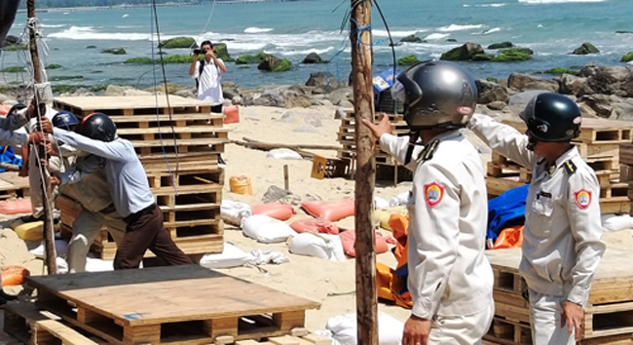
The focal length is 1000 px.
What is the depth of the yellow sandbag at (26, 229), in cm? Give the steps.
Edge pixels: (13, 229), (43, 225)
Actual span ≈ 31.7 cm
Apparent span = √((43 − 13)² + (229 − 225)²) = 30 px
Depth = focal length × actual span / apparent span = 1000 × 31.7 / 30 = 1056.7 cm
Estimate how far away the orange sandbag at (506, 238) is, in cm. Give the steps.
Edge pixels: (493, 243), (522, 243)
Actual span ≈ 26.4 cm
Apparent span = 522 − 493 = 29 px
Depth = focal length × actual span / apparent span = 1000 × 26.4 / 29 = 910.3 cm
